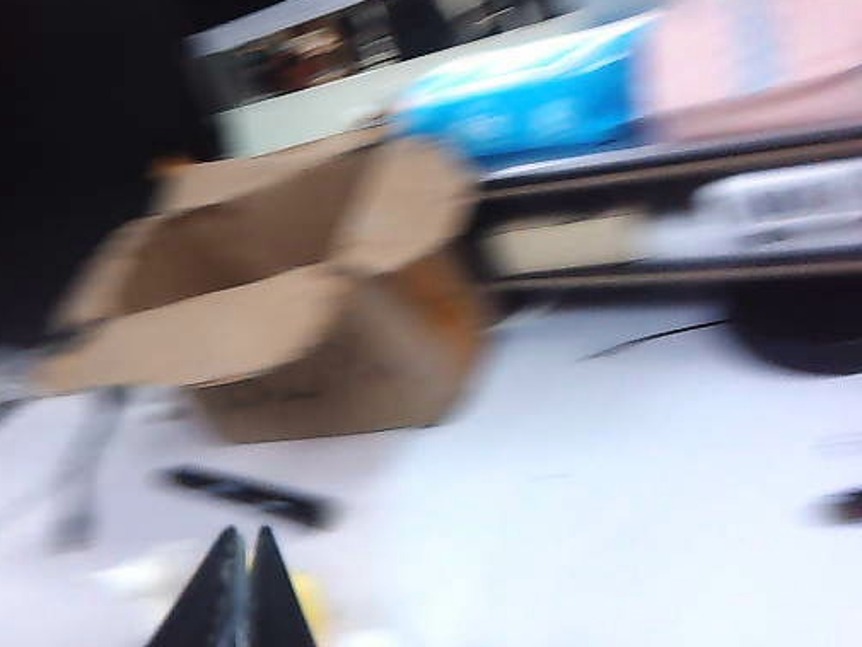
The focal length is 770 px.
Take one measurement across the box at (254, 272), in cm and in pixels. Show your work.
Physical size ≈ 19.2 cm
Edges: (243, 159), (271, 439)
Size in the image = √((271 - 243)² + (439 - 159)²) = 281 px
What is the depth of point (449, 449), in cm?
44.3
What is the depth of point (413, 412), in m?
0.46
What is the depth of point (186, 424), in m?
0.59
